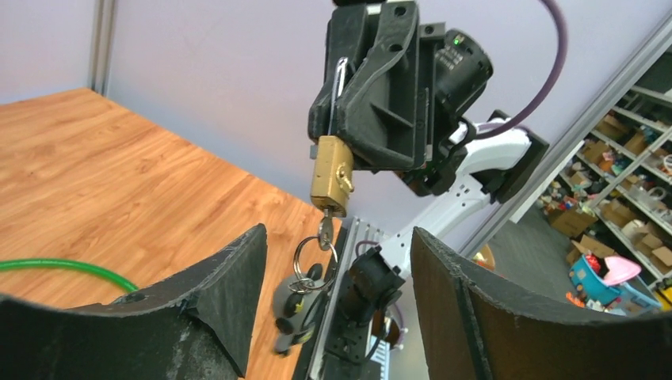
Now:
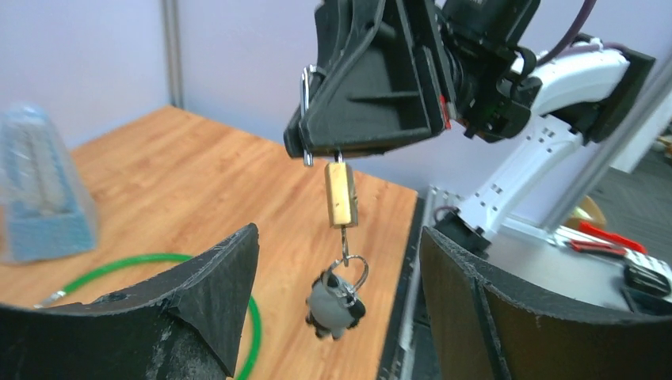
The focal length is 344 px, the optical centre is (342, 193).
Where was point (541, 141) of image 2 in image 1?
[458, 195]
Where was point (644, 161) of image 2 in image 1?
[528, 214]
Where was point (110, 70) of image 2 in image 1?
[19, 35]
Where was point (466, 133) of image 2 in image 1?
[403, 180]
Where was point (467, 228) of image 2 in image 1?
[385, 265]
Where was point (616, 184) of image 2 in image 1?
[506, 232]
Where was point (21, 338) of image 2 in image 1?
on the gripper
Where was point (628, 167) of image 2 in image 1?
[517, 219]
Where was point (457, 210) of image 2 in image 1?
[379, 247]
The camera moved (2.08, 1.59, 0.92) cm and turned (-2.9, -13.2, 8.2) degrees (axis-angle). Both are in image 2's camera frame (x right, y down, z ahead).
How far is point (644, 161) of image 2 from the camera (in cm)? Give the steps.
Match in image 1: (528, 214)
Lens distortion: small
Corrected for the turn = (528, 214) rotated by (2.9, 13.2, -8.2) degrees = (647, 161)
Parallax in x = 647 - 644 = 3 px, too small to triangulate
Depth by eye ≈ 380.2 cm
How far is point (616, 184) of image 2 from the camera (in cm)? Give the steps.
Match in image 1: (506, 232)
Lens distortion: small
Corrected for the turn = (506, 232) rotated by (2.9, 13.2, -8.2) degrees = (620, 185)
Parallax in x = 620 - 616 = 4 px, too small to triangulate
Depth by eye ≈ 314.2 cm
